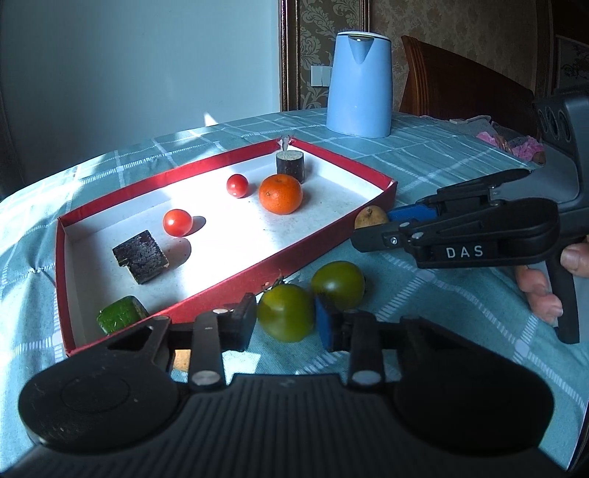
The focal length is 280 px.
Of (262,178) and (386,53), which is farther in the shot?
(386,53)

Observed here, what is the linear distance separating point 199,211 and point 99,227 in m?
0.116

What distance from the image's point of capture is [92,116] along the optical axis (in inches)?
32.02

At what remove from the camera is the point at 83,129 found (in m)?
0.821

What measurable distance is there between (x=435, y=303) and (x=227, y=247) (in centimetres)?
17.3

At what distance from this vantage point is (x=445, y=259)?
0.127 metres

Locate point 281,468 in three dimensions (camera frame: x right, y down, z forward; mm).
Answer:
(-1, 41, 34)

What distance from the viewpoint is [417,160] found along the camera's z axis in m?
0.417

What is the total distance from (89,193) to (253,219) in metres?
0.273

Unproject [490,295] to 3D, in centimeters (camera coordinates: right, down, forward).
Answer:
(16.0, 4.9, 16.8)

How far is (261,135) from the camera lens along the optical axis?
50.3 cm

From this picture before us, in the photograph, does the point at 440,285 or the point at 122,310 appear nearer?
the point at 122,310

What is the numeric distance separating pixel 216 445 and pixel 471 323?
0.181m

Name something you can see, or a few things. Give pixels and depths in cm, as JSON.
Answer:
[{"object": "shallow red cardboard tray", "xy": [331, 235], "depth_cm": 21.2}]

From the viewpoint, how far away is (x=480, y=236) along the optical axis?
0.106m

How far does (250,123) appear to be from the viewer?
613 mm

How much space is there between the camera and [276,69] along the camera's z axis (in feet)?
3.100

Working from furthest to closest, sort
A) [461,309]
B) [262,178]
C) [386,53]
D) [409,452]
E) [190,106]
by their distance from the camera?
[190,106], [386,53], [262,178], [461,309], [409,452]
